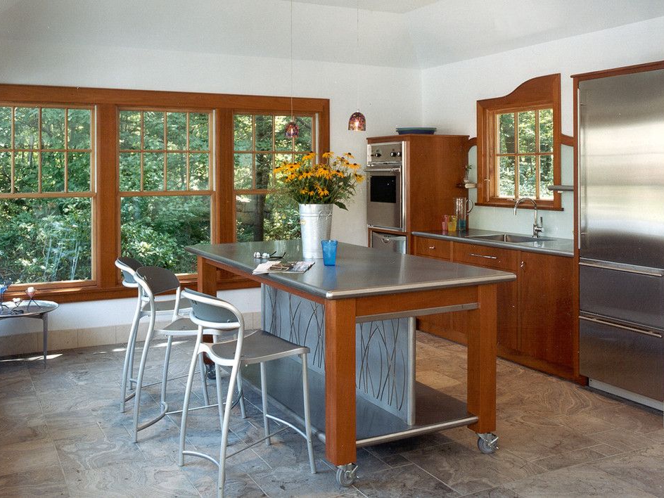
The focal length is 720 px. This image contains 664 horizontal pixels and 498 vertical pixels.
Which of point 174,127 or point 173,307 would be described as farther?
point 174,127

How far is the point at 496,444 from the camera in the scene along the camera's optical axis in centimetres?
396

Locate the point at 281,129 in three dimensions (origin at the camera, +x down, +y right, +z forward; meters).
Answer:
(-1.20, -0.51, 7.29)

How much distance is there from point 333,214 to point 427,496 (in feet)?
14.6

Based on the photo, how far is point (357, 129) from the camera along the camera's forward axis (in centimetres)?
537

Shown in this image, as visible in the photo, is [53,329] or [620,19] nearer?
[620,19]

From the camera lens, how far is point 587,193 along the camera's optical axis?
481cm

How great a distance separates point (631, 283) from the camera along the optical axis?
179 inches

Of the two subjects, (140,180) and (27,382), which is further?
(140,180)

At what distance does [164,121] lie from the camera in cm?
675

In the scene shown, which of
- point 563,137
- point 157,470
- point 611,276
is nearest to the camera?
point 157,470

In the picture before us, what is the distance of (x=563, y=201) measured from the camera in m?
5.98

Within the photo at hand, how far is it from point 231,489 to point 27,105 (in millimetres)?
4164

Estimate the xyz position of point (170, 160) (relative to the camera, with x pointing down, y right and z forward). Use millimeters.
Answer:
(-835, -1514, 6800)

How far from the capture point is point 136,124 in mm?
6632

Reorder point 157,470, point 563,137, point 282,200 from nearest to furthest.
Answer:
point 157,470 < point 563,137 < point 282,200

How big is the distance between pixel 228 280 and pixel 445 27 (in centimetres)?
317

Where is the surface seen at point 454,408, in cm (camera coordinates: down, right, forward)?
(89, 69, 407)

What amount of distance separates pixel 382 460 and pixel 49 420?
7.01 feet

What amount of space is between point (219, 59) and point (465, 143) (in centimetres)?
250

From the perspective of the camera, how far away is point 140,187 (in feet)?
21.9

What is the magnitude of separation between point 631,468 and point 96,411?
3197 mm

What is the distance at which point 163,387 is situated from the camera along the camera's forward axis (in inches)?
180
